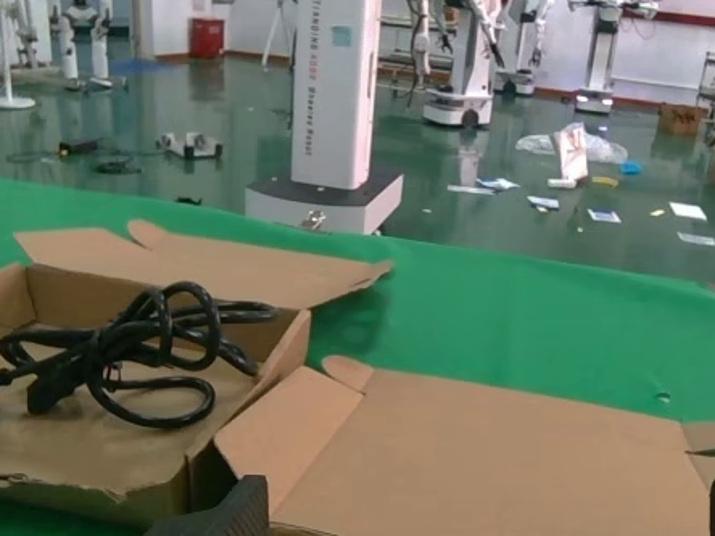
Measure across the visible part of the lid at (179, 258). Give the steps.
Actual size ≈ 30.8 cm
Edge pixels: (28, 233), (358, 289)
Apparent size = √((358 - 28)² + (289 - 233)²) = 335 px
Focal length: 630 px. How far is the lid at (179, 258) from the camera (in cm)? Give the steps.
Distance from the camera = focal length · actual size / apparent size = 630 · 30.8 / 335 = 57.9 cm
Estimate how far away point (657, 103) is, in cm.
660.3
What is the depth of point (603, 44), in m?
6.484
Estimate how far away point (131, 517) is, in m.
0.323
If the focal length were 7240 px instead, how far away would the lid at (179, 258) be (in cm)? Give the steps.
Distance from the camera = focal length · actual size / apparent size = 7240 · 30.8 / 335 = 665.6 cm
